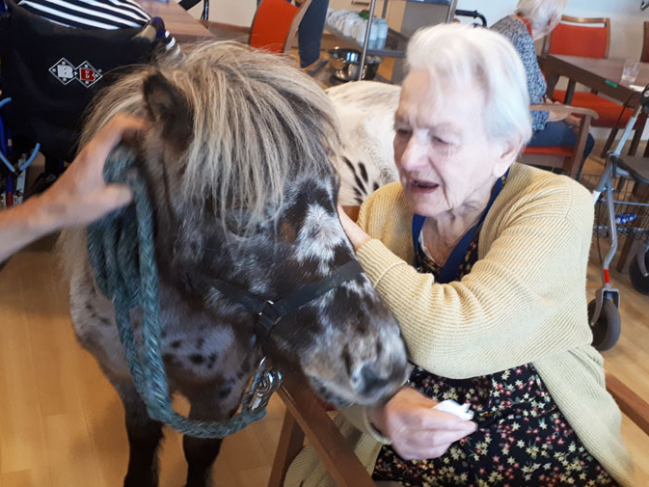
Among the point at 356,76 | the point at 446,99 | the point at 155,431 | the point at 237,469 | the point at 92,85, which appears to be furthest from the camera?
the point at 356,76

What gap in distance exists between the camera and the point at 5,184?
8.97 feet

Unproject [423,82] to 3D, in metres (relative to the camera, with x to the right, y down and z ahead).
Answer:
(0.18, -0.28, 1.15)

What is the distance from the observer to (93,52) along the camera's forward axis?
2.30 m

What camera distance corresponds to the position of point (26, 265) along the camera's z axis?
9.26 feet

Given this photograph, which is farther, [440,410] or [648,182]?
[648,182]

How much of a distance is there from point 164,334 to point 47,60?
4.92 ft

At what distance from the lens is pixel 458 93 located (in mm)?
1124

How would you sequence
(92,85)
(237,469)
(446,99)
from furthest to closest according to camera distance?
(92,85) > (237,469) > (446,99)

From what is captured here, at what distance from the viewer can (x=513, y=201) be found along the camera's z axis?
1.22 m

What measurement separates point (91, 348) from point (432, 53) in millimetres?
930

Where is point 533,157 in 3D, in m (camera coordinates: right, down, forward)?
(1.13, -0.46, 3.49)

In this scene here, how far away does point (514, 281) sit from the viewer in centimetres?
105

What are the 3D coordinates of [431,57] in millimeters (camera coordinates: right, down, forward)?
(188, -327, 1146)

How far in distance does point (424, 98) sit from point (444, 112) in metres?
0.04

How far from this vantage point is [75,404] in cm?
213

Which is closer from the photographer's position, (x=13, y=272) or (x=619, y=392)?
(x=619, y=392)

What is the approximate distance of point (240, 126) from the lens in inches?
38.3

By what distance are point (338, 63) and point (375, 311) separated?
9.27ft

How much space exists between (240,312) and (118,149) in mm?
316

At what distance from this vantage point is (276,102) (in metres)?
1.02

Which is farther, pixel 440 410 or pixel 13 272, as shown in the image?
pixel 13 272

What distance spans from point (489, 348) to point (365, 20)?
374 cm
